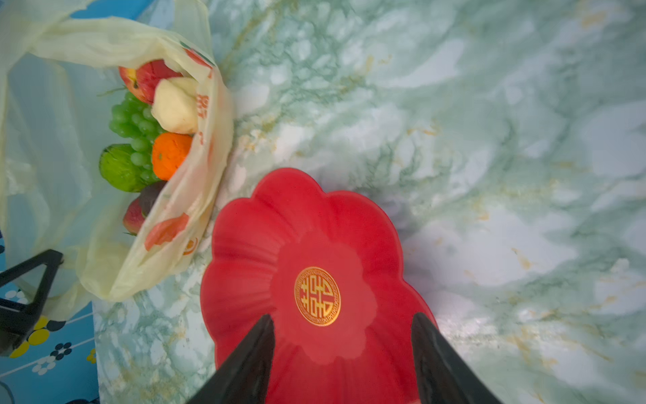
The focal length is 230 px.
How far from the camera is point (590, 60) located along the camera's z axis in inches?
5.48

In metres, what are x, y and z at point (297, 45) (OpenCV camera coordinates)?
(-0.029, -0.173, 0.263)

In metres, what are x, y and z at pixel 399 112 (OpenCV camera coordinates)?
(0.073, -0.080, 0.206)

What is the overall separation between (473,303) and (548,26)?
0.679ft

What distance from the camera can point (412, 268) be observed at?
0.669 feet

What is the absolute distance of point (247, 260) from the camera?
280mm

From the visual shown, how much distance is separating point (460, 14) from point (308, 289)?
28.6cm

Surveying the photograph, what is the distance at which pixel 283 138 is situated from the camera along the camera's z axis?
27.7cm

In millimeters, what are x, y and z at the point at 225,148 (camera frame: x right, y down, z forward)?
(-122, -64, 296)

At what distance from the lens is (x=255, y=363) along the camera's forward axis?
0.077m

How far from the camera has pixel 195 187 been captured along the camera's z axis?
0.270m

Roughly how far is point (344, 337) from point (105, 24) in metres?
0.383

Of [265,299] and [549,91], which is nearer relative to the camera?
[549,91]

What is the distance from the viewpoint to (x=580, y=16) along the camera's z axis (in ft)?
0.463

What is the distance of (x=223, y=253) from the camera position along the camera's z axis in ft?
0.884

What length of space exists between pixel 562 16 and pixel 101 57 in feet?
1.353

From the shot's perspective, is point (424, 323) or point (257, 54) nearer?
point (424, 323)

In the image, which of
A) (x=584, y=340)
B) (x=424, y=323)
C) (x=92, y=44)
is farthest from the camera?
(x=92, y=44)

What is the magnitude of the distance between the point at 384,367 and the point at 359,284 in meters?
0.068

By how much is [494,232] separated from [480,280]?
0.125 ft

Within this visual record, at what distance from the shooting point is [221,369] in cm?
6.9

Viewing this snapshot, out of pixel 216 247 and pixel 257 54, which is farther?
pixel 257 54

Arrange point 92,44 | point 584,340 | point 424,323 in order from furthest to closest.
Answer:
point 92,44, point 584,340, point 424,323
